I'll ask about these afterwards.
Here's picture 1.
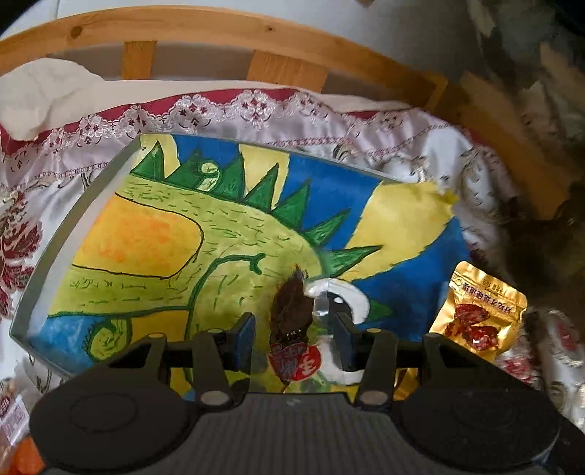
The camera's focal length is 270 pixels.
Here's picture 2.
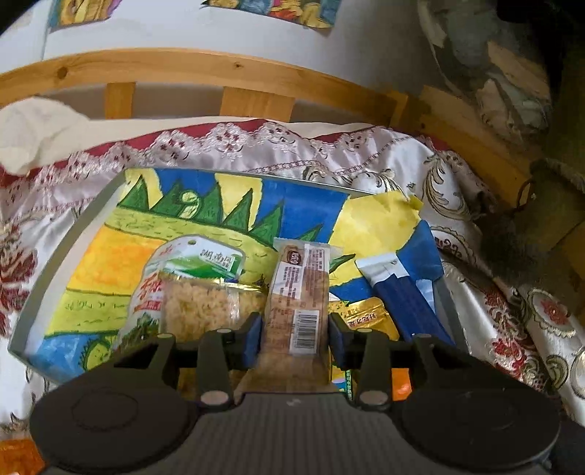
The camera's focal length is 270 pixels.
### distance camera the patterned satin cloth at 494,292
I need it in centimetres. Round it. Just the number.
24

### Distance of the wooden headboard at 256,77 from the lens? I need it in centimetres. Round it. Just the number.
36

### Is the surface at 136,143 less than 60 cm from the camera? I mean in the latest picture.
yes

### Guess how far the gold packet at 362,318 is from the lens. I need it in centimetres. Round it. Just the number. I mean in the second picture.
21

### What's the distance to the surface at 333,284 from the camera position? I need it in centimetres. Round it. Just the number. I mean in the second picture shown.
24

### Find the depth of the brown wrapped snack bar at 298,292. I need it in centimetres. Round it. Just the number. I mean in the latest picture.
16

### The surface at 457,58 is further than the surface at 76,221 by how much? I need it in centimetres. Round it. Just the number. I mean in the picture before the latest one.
20

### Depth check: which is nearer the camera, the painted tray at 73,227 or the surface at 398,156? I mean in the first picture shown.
painted tray at 73,227

